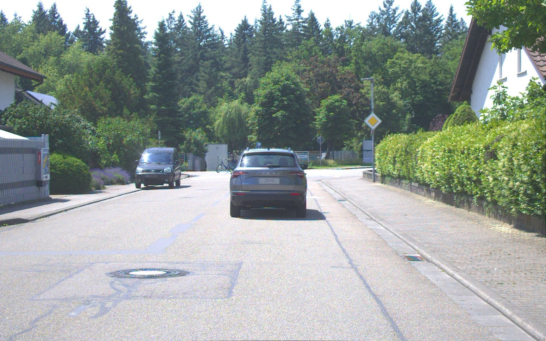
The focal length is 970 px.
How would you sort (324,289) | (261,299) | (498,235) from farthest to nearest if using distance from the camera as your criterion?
(498,235) > (324,289) > (261,299)

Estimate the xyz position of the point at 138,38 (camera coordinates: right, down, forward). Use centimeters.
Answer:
(-912, -876, 6687)

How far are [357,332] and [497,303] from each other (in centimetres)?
212

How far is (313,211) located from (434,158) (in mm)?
4386

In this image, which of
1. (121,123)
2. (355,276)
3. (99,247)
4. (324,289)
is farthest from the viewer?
(121,123)

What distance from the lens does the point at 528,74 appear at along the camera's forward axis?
33.5 metres

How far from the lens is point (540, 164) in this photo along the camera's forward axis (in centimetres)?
1551

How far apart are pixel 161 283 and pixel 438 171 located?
16.6 m

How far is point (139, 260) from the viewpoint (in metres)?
13.4

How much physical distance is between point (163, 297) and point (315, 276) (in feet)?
8.12

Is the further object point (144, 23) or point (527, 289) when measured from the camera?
point (144, 23)

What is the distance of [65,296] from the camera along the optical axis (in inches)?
391

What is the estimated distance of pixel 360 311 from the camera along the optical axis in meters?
9.35

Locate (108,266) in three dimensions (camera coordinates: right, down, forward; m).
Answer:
(-2.10, 1.27, 12.53)

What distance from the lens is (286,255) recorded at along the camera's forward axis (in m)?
14.2

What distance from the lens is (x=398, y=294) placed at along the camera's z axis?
10.4 m

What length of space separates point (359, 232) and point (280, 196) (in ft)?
11.4

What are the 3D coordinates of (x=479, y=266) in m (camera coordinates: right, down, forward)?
(2.72, 1.29, 12.74)

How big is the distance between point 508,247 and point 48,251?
695 centimetres

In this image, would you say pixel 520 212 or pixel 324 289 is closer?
pixel 324 289

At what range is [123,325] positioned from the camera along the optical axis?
8.49 meters

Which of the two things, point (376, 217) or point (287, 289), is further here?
point (376, 217)

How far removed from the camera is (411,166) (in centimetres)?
3346
